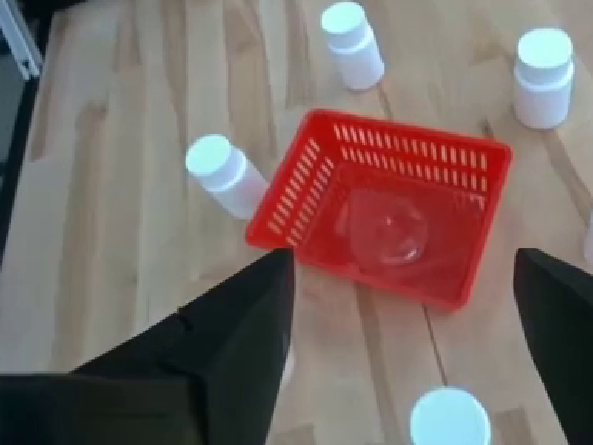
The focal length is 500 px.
Find the depth of the red basket at (387,208). (in centimetres) -> approx. 38.2 centimetres
